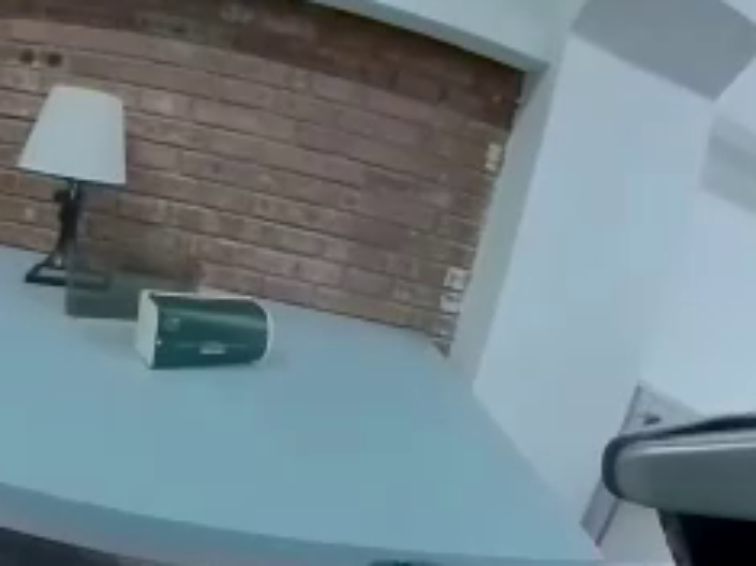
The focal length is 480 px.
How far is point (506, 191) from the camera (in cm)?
107.0
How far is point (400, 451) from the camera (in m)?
0.547
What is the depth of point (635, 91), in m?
0.938
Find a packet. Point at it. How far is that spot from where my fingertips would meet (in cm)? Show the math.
Where the fingertips would meet: pixel (442, 552), depth ≈ 11.0 cm
Packet: pixel (204, 329), depth ≈ 59.9 cm
Ahead = object depth - fingertip depth = 59.9 - 11.0 = 48.9 cm
Right of the fingertips ≈ -27.3 cm
Down from the fingertips ≈ -5.4 cm
Distance = sqrt(ahead^2 + right^2 + down^2) = sqrt(48.9^2 + (-27.3)^2 + (-5.4)^2) = 56.3 cm
